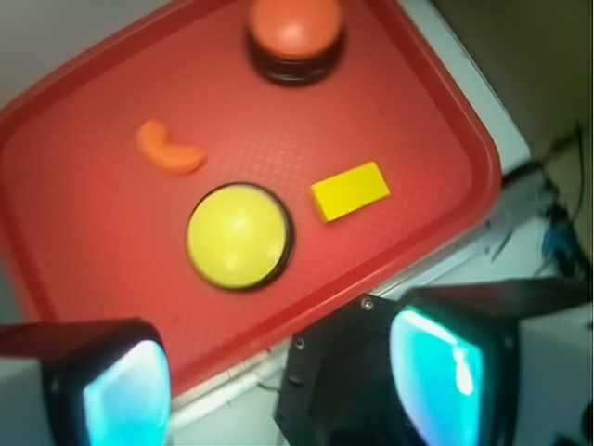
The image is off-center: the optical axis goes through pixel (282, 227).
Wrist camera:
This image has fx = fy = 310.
Prompt: Estimate the offset from the camera to the orange half-disc slice in cm, expressed along x right, y down, z forward.
Response: -9.8, -6.7, 26.0

